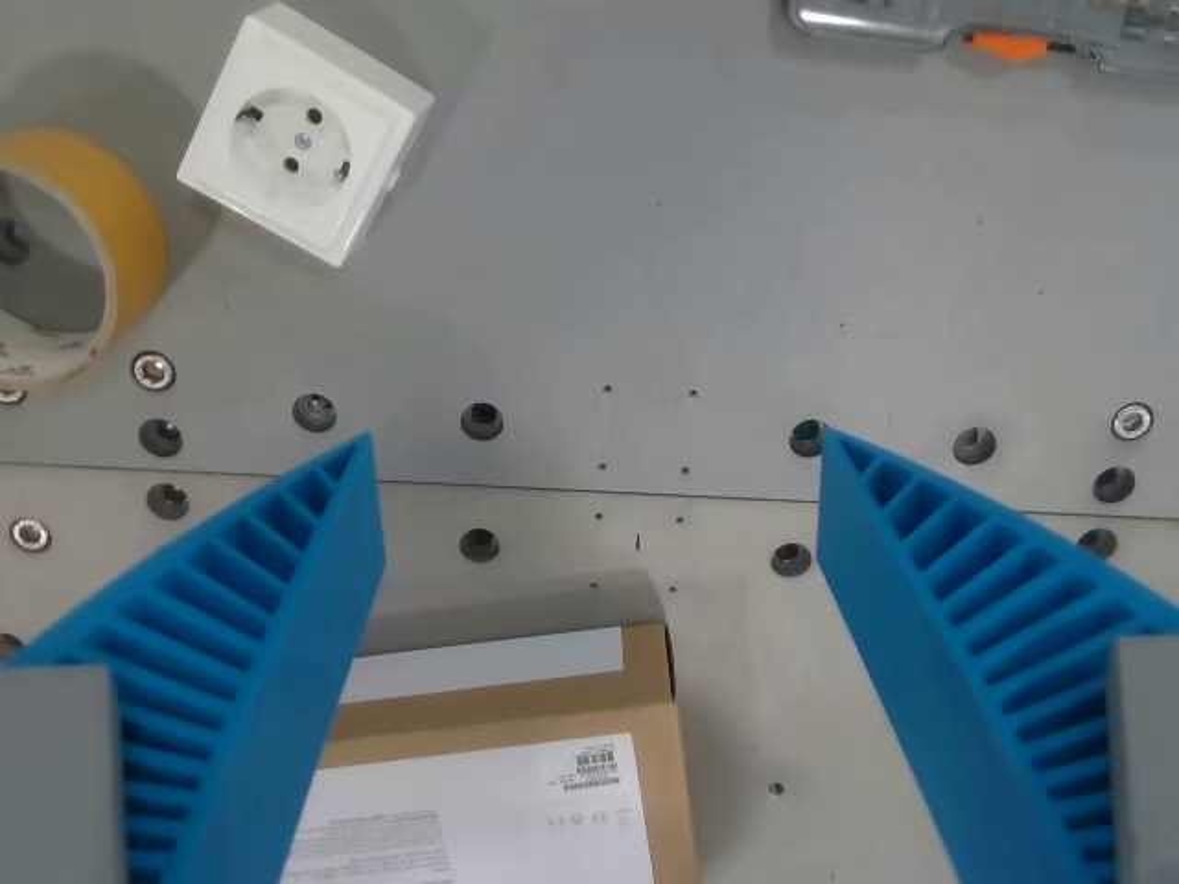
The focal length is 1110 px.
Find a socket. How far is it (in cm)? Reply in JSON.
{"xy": [308, 127], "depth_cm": 39.0}
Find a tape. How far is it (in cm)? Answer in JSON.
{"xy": [80, 174], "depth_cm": 39.5}
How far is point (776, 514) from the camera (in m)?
0.494
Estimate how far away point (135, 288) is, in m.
0.413
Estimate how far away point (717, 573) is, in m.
0.506
